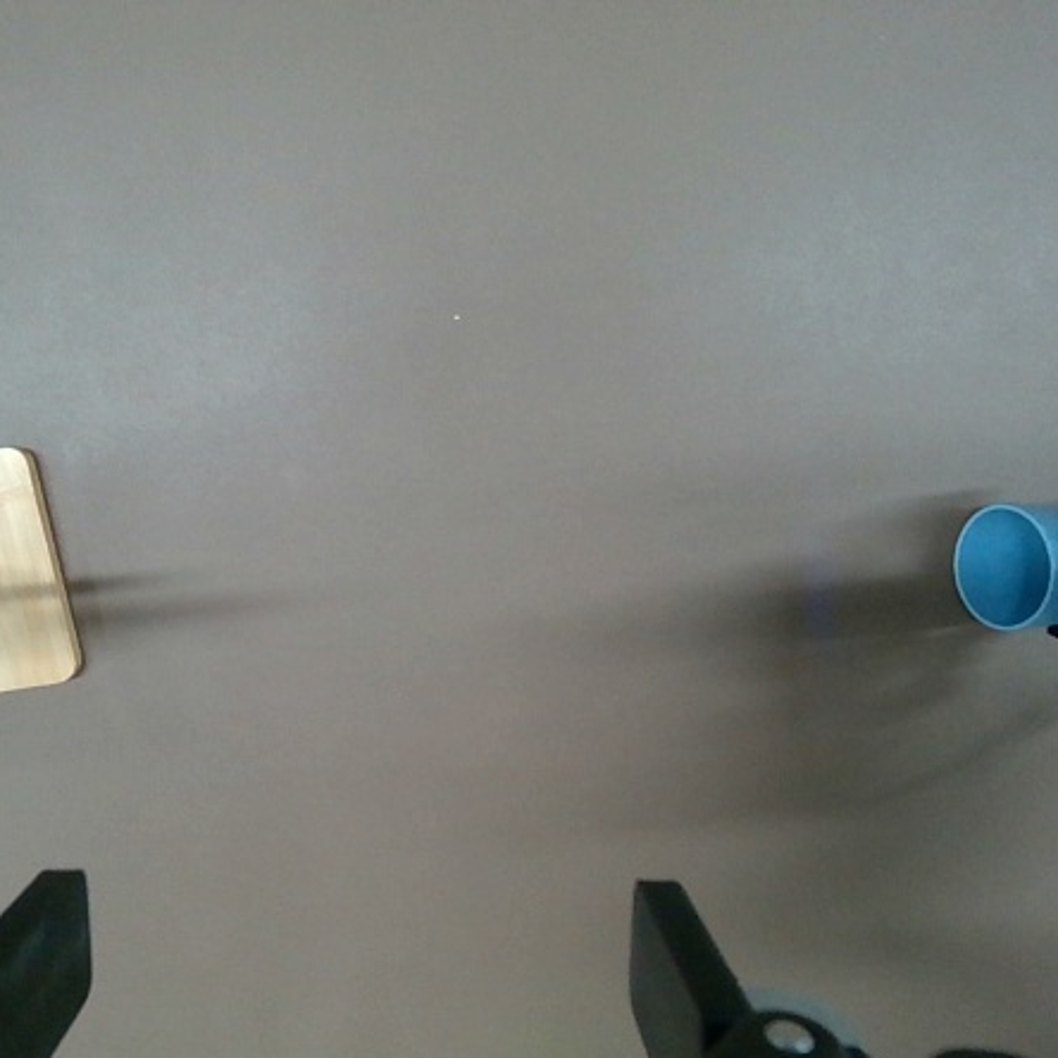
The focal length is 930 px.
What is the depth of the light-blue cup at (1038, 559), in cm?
53.9
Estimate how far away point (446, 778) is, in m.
0.641
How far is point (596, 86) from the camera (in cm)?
56.2
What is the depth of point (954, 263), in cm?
57.8
